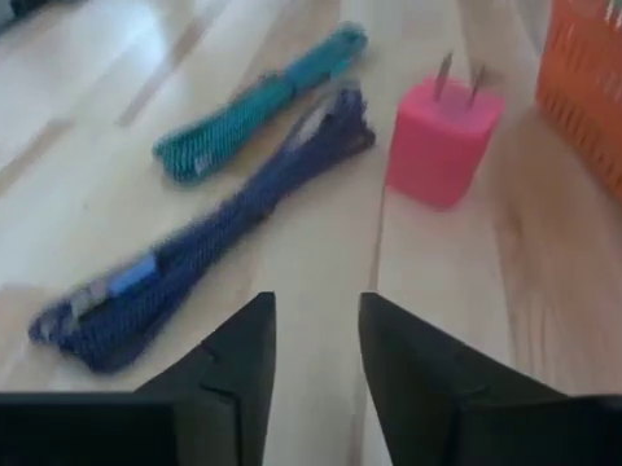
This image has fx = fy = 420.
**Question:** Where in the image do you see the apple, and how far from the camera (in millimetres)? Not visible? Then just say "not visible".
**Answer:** not visible

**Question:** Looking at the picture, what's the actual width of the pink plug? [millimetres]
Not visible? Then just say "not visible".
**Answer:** 36

